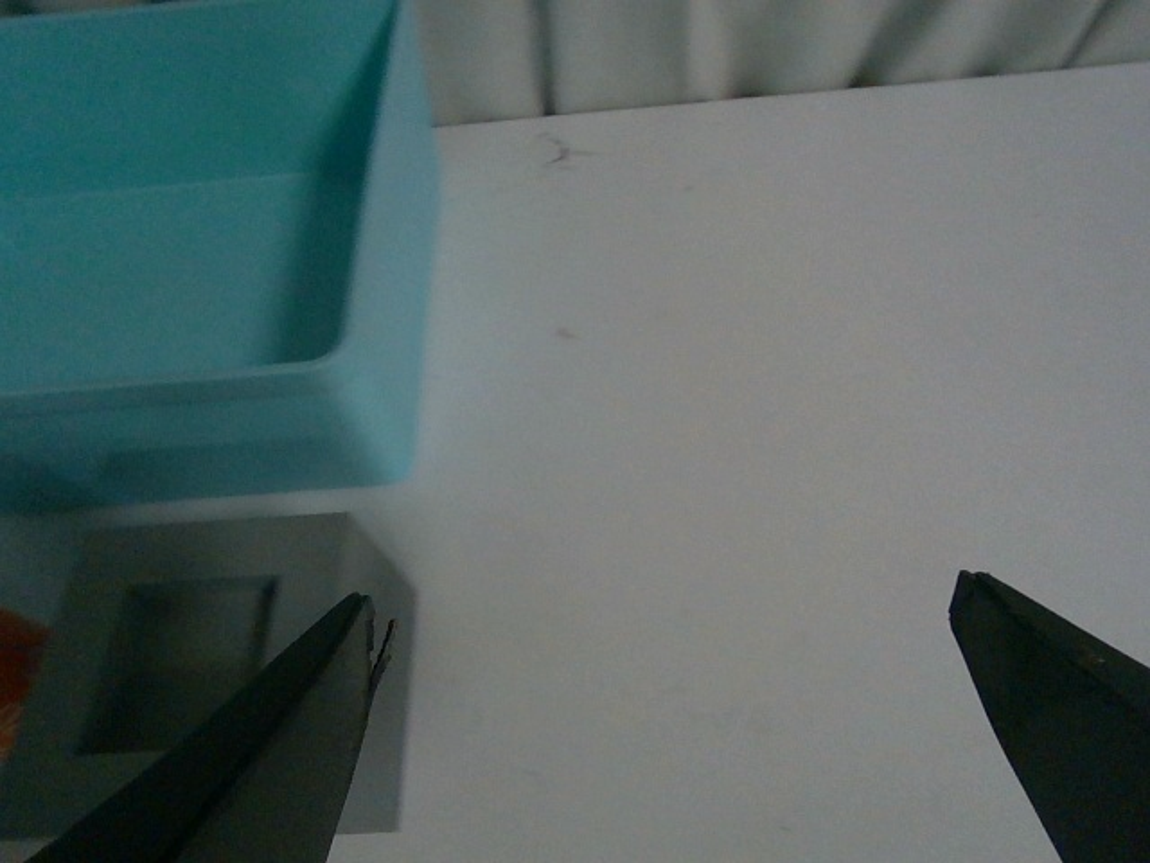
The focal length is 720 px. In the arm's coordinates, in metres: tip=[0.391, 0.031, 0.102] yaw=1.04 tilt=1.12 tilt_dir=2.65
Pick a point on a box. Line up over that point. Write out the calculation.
Box: at (218, 162)
Spot straight below the gripper: (638, 798)
Gap right in the image ~ -0.242 m
Gap up in the image ~ 0.345 m
Image right, in the arm's axes = (cos(yaw), sin(yaw)) = (cos(1.04), sin(1.04)) = (0.506, 0.862)
Image up, in the arm's axes = (-sin(yaw), cos(yaw)) = (-0.862, 0.506)
Move = gap right * image right + gap up * image up = -0.242 * (0.506, 0.862) + 0.345 * (-0.862, 0.506) = (-0.420, -0.034) m
New position = tip + move = (0.391, 0.031) + (-0.420, -0.034) = (-0.029, -0.003) m
Distance to move = sqrt((-0.420)**2 + (-0.034)**2) = 0.421 m
Lined up to begin with (within 0.02 m)? 0.421 >= 0.02, so no
